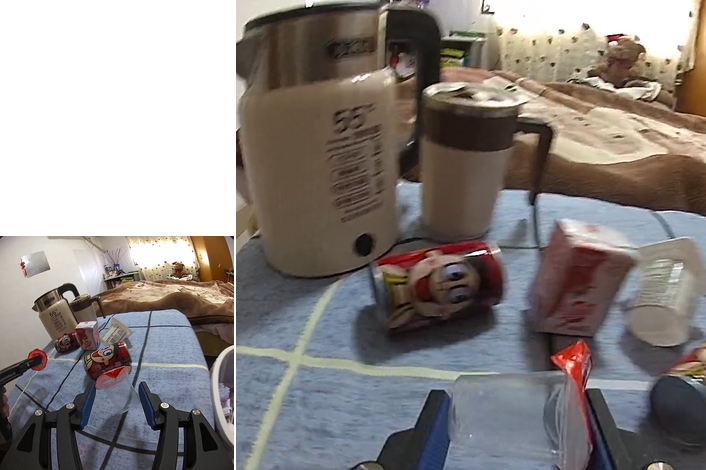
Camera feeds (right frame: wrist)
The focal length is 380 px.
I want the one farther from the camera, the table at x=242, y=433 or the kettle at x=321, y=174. The kettle.
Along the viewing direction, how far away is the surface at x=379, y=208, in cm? Around 31.2 centimeters.
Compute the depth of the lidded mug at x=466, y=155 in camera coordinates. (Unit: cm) I'd estimate 31.0 centimeters.
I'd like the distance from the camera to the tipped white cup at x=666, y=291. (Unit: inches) The tipped white cup at x=666, y=291 sits about 9.0 inches away.
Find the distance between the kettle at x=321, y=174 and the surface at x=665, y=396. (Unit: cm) Roughly 27.2 centimeters in a straight line.
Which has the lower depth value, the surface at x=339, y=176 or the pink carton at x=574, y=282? The pink carton at x=574, y=282 is in front.
